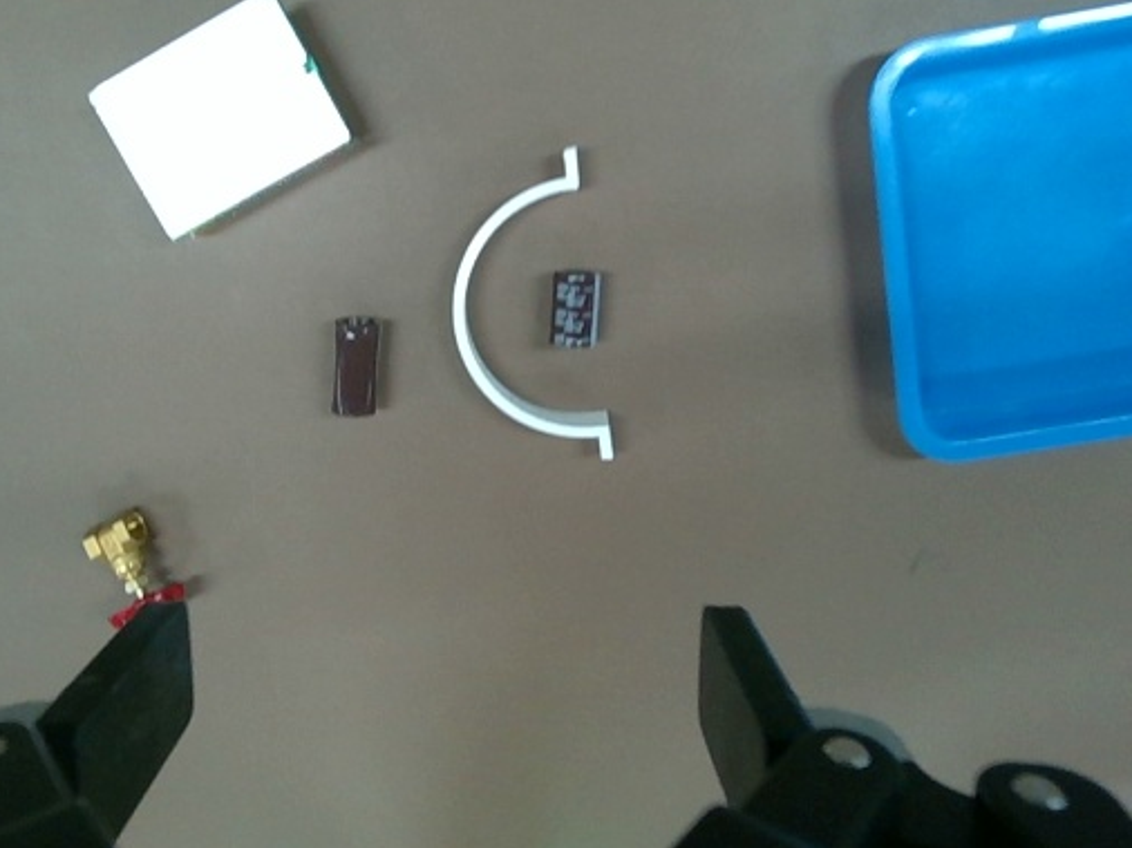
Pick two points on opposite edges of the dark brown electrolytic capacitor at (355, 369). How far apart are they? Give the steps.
Physical size ≈ 6.4 cm
Edges: (353, 415), (358, 317)
Size in pixels = √((358 − 353)² + (415 − 317)²) = 98 px
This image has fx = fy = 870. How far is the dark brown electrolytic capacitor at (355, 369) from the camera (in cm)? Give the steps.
Depth = focal length × physical size ÷ size in pixels = 870 × 6.4 ÷ 98 = 56.8 cm
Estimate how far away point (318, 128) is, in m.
0.52
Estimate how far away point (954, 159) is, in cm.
54.6
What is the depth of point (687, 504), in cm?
59.2
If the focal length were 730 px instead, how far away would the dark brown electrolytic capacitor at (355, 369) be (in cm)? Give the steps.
Depth = focal length × physical size ÷ size in pixels = 730 × 6.4 ÷ 98 = 47.7 cm
